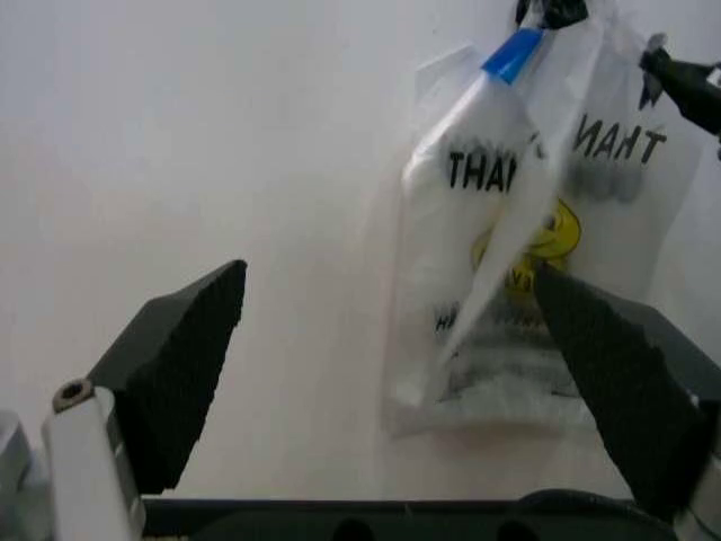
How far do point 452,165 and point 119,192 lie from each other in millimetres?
391

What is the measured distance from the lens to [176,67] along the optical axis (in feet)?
1.324

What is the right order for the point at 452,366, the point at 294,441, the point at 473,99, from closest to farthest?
the point at 473,99 → the point at 452,366 → the point at 294,441

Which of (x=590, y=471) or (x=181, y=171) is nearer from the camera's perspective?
(x=181, y=171)

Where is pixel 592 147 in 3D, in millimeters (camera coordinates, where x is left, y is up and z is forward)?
(-270, 108, 422)

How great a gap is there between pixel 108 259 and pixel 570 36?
572mm

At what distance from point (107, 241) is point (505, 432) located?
23.04 inches

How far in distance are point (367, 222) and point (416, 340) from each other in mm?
124

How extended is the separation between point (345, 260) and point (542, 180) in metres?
0.248

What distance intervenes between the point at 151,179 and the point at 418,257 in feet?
1.060

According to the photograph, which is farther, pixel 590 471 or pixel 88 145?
pixel 590 471

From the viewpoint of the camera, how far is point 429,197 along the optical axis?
1.322 ft

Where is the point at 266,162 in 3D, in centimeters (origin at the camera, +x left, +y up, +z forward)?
(11.1, 9.6, 43.4)

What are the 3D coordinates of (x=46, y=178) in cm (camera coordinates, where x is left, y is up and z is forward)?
(36.9, 8.1, 42.5)

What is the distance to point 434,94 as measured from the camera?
16.65 inches

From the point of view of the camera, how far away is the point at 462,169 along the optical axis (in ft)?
1.332

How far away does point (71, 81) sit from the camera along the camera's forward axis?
1.315 ft

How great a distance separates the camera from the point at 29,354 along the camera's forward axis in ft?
1.568

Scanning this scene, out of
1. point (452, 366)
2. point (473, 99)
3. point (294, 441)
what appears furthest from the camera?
point (294, 441)

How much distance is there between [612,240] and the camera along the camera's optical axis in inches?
17.54

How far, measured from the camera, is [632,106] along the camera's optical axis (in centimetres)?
42.4

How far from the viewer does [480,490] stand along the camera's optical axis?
58.2cm

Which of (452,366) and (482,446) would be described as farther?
(482,446)
